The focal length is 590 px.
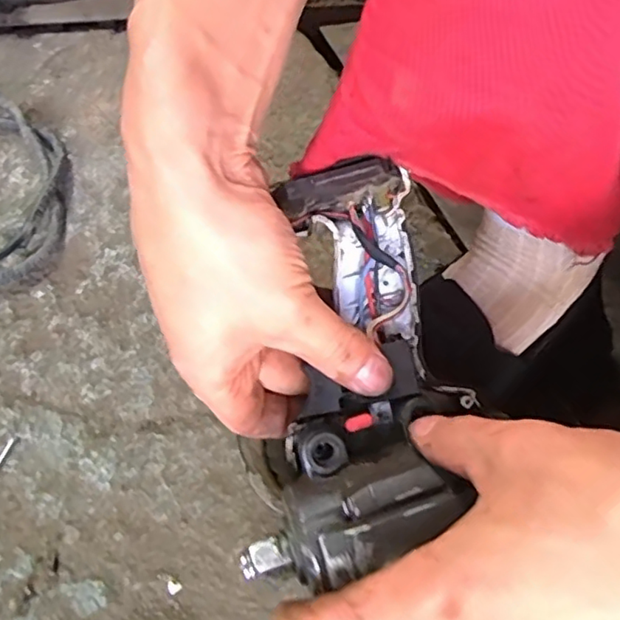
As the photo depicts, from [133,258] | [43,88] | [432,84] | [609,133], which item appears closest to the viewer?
[432,84]

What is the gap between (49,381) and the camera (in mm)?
367

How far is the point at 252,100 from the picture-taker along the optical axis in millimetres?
245

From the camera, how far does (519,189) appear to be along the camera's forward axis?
0.267 meters

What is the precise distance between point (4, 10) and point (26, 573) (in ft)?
1.894

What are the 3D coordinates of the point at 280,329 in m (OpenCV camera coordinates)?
(-0.012, 0.008, 0.244)

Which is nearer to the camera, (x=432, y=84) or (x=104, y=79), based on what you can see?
(x=432, y=84)

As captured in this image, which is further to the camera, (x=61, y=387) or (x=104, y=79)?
(x=104, y=79)

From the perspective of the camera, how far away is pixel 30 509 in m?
0.318

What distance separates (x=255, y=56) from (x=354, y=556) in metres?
0.207

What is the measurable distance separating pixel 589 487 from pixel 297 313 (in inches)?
4.76

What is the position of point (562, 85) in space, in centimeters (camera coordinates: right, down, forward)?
(9.4, -8.4, 22.1)

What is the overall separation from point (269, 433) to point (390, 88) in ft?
0.553

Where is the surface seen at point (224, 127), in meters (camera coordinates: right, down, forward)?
(-0.034, -0.072, 0.234)

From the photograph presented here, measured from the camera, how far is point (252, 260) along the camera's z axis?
227 millimetres

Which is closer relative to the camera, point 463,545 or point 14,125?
point 463,545

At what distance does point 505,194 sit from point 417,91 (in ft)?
0.250

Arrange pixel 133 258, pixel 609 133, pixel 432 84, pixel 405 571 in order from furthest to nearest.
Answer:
pixel 133 258
pixel 609 133
pixel 432 84
pixel 405 571

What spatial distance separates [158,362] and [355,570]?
19.9 centimetres

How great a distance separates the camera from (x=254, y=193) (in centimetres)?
23.8

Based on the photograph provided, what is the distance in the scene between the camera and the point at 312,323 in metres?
0.245

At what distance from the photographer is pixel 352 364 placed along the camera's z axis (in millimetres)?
263

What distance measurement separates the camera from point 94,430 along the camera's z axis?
350 millimetres
